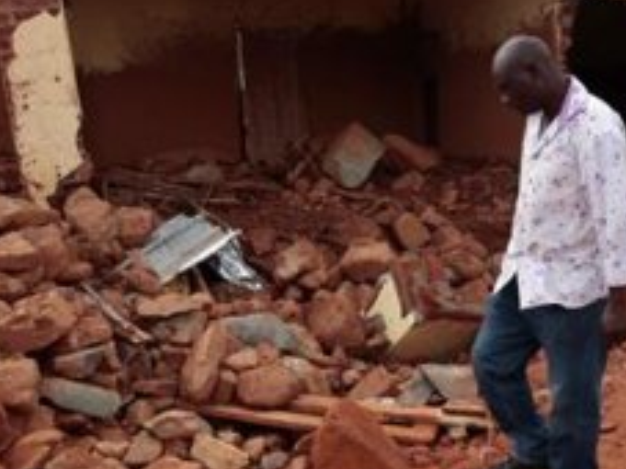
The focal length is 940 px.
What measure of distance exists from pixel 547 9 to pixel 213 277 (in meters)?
3.89

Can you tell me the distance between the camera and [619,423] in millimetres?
4241

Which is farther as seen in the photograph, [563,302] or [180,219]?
[180,219]

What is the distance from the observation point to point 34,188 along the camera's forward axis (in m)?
6.47

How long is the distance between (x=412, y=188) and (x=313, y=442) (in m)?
4.53

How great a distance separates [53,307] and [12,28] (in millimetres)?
2429

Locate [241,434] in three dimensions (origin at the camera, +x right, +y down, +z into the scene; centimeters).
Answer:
(-33, 94, 452)

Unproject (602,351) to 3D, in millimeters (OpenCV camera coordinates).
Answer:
(939, 380, 2970)

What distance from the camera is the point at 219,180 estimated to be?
7892 mm

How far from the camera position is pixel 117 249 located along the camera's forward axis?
582 cm

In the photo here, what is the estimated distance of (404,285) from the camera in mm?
5572

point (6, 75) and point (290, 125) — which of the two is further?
point (290, 125)

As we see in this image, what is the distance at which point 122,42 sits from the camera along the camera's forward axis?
8769mm

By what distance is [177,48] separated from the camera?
9018 mm

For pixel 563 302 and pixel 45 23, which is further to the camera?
pixel 45 23

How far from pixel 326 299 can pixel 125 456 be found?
6.10ft

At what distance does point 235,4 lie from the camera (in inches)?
363

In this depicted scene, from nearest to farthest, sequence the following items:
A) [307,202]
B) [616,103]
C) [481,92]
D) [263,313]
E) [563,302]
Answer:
[563,302] → [263,313] → [307,202] → [481,92] → [616,103]

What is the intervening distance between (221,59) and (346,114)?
146 centimetres

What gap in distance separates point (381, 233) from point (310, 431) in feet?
9.84

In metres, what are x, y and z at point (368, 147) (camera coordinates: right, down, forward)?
(0.51, -0.77, 8.38)

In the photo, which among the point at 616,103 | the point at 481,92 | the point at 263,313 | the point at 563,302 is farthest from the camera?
the point at 616,103

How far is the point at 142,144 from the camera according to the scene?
8961 millimetres
